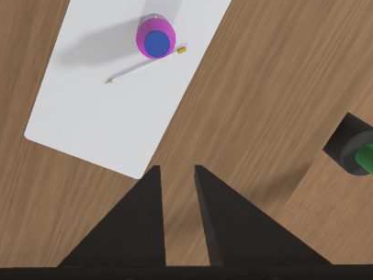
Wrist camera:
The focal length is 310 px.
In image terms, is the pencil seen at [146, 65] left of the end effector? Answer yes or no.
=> Yes
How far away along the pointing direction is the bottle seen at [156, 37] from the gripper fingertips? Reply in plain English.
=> The axial distance from the jaws to the bottle seen at [156, 37] is 23.7 centimetres.
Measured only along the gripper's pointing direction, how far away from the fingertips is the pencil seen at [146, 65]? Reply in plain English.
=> Looking down the gripper's axis, the fingertips are behind the pencil seen at [146, 65] by 35.9 centimetres.
